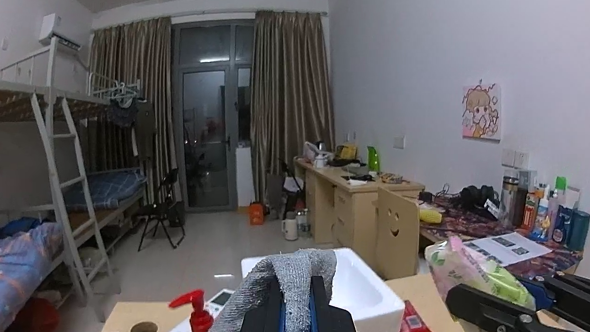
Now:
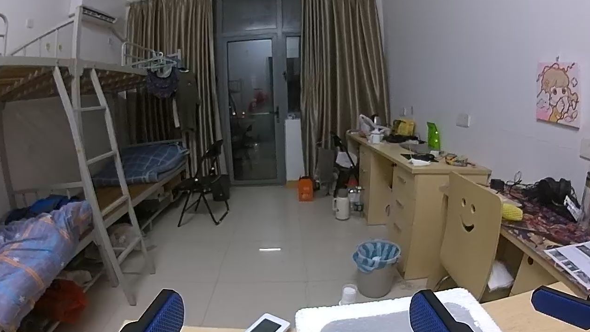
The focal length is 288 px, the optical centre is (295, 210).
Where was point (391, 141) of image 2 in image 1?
[333, 165]
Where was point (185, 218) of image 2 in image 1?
[145, 243]
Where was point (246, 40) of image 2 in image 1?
[201, 72]
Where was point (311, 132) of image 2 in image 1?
[260, 159]
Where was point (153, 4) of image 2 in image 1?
[116, 33]
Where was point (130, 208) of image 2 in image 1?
[97, 231]
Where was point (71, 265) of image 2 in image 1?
[41, 286]
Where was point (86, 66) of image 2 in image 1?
[59, 94]
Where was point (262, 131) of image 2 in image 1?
[214, 159]
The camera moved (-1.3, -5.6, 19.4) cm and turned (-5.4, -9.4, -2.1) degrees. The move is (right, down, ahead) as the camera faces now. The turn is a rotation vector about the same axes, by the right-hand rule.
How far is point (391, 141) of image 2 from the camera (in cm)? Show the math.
Match in image 1: (333, 165)
Lens distortion: small
With the camera's turn undone = (333, 165) rotated by (5.4, 9.4, 2.1) degrees = (386, 137)
Shift in x = 386 - 391 = -5 px, too small to triangulate
Depth by eye ≈ 245.8 cm
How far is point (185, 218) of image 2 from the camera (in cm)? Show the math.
Match in image 1: (145, 243)
Lens distortion: too large to triangulate
Depth by eye ≈ 274.9 cm
